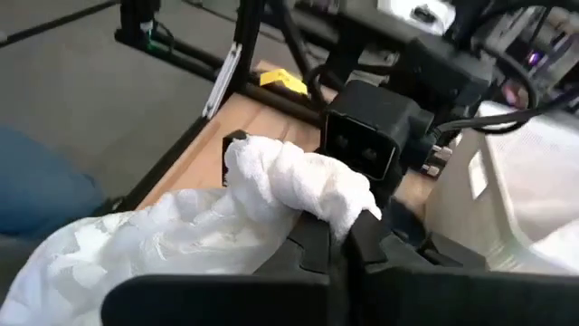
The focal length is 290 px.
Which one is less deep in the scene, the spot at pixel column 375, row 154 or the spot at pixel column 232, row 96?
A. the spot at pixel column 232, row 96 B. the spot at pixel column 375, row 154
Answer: B.
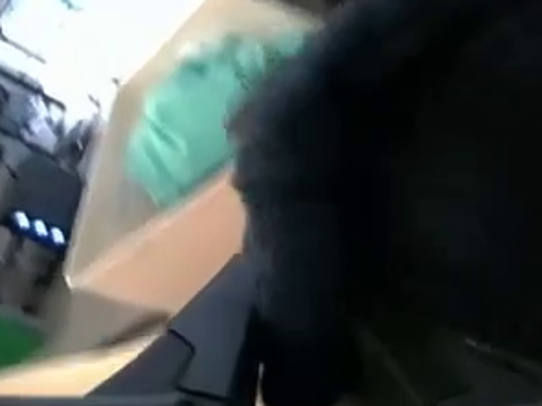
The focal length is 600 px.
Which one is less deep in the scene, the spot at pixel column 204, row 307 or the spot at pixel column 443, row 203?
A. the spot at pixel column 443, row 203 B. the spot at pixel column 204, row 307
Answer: B.
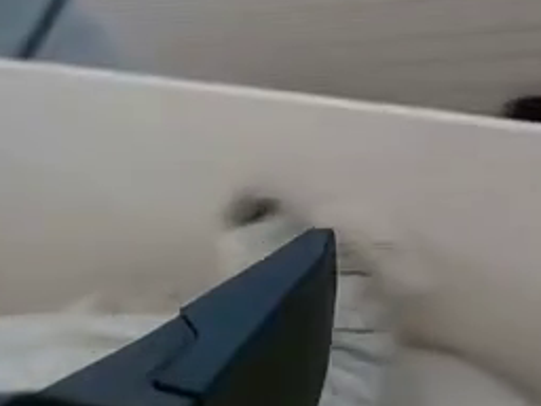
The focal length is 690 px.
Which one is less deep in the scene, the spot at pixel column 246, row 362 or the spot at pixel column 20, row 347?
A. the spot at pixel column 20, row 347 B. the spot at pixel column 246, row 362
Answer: B.
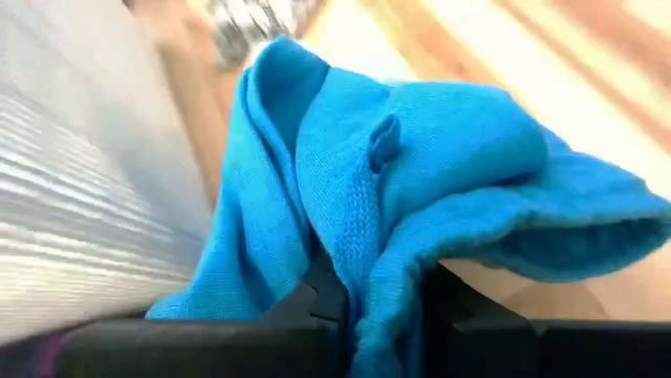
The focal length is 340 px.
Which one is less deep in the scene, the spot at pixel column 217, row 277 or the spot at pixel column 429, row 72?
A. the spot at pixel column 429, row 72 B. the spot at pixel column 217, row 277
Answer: B.
